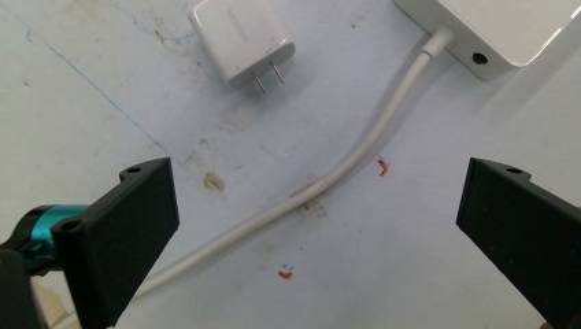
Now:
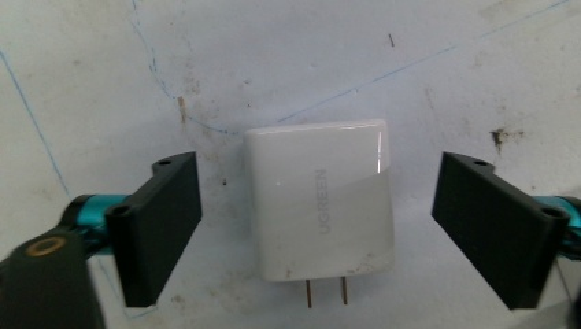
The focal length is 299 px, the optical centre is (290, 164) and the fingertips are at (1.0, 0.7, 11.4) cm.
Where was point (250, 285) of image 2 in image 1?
[238, 114]
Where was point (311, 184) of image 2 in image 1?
[227, 18]
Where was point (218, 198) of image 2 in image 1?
[199, 73]
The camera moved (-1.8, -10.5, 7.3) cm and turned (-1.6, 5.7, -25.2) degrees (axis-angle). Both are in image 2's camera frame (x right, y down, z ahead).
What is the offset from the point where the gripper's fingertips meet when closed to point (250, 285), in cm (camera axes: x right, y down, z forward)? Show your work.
In image 1: (238, 114)
Lens distortion: small
Without the rotation = (238, 114) rotated by (1.6, -5.7, 25.2) degrees = (236, 80)
Disparity in y = 80 - 285 = -205 px
Pixels from centre = 80 - 164 = -84 px
Depth = (focal length * move down - pixels from centre * move ahead) / disparity = (299 * (-10.5) - (-84) * 7.3) / (-205) = (-3139.5 - (-613.2)) / (-205) = -2526.3 / (-205) = 12.3 cm
Right of the camera = (x - centre x) * depth / focal length = (250 - 290) * 12.3 / 299 = -1.6 cm
Down from the camera = (y - centre y) * depth / focal length = (285 - 164) * 12.3 / 299 = 5.0 cm
Offset = (right, down, depth) - fingertips = (-1.6, 5.0, 12.3) - (1.0, 0.7, 11.4) = (-2.6, 4.3, 0.9) cm
Between the fingers? no
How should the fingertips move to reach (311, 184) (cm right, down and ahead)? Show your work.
In image 1: (227, 18)
Lens distortion: small
Without the rotation = (227, 18) rotated by (1.6, -5.7, 25.2) degrees = (268, -15)
Disparity in y = -15 - 184 = -199 px
Pixels from centre = -15 - 164 = -179 px
Depth = (focal length * move down - pixels from centre * move ahead) / disparity = (299 * (-10.5) - (-179) * 7.3) / (-199) = (-3139.5 - (-1306.7)) / (-199) = -1832.8 / (-199) = 9.2 cm
Right of the camera = (x - centre x) * depth / focal length = (311 - 290) * 9.2 / 299 = 0.6 cm
Down from the camera = (y - centre y) * depth / focal length = (184 - 164) * 9.2 / 299 = 0.6 cm
Offset = (right, down, depth) - fingertips = (0.6, 0.6, 9.2) - (1.0, 0.7, 11.4) = (-0.4, -0.1, -2.2) cm
Between the fingers? yes
